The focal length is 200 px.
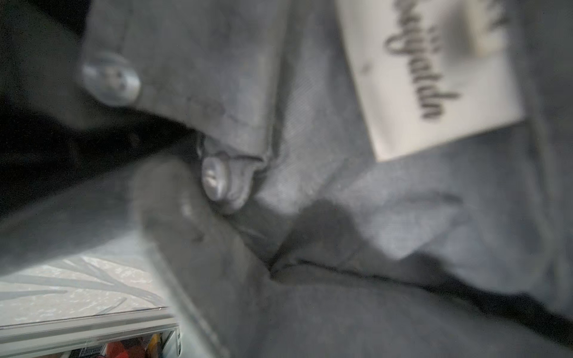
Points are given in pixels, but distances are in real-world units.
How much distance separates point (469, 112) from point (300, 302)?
0.237 ft

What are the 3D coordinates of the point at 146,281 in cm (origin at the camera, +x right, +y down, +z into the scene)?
(-24.8, 17.6, 37.6)

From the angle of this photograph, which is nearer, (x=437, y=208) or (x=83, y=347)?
(x=437, y=208)

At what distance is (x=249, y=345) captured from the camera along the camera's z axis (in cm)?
6.3

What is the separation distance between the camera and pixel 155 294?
0.403 meters

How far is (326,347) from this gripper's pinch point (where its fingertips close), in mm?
39

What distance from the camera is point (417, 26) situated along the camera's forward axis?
0.172 feet

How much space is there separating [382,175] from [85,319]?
0.516 m

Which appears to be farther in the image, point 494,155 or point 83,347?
point 83,347

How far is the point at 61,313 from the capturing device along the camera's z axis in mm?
326

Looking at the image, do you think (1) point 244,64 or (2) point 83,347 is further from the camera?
(2) point 83,347

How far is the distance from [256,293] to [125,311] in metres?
0.468

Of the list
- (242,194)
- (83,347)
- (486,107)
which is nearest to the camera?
(486,107)

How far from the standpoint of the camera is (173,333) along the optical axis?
43.6cm

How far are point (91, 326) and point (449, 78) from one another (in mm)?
537

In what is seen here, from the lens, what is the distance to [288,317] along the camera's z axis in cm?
6.7

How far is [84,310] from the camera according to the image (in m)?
0.344

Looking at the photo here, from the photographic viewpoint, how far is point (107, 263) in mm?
322

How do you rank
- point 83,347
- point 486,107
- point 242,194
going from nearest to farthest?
point 486,107 → point 242,194 → point 83,347

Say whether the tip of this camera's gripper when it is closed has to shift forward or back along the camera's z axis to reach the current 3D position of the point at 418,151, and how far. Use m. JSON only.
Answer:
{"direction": "back", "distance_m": 0.035}

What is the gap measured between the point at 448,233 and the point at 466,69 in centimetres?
4.3

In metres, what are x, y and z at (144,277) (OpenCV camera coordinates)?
(-0.246, 0.168, 0.370)

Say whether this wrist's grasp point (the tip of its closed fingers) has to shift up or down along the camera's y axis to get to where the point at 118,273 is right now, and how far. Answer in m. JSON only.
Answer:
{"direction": "down", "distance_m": 0.096}

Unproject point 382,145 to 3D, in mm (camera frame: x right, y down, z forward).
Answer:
(31, -10, 61)

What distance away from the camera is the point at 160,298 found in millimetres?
414

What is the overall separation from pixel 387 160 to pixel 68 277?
450mm

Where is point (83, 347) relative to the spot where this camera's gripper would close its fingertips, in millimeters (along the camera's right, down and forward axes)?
(-334, 216, 249)
